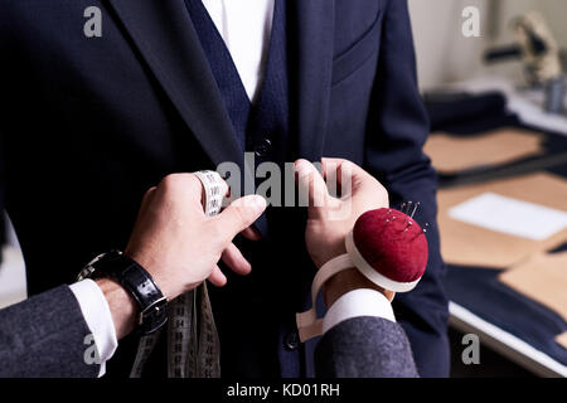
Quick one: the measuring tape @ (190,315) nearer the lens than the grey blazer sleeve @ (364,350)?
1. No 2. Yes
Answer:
1
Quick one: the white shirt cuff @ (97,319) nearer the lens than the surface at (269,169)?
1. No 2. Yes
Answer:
2
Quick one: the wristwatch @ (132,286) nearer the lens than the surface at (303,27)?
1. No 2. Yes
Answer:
2
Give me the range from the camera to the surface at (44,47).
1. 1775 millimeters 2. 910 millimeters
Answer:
2
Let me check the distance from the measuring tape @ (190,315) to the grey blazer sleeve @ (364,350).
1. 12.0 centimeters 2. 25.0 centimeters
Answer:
2
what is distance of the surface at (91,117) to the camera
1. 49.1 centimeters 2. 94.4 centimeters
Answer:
2
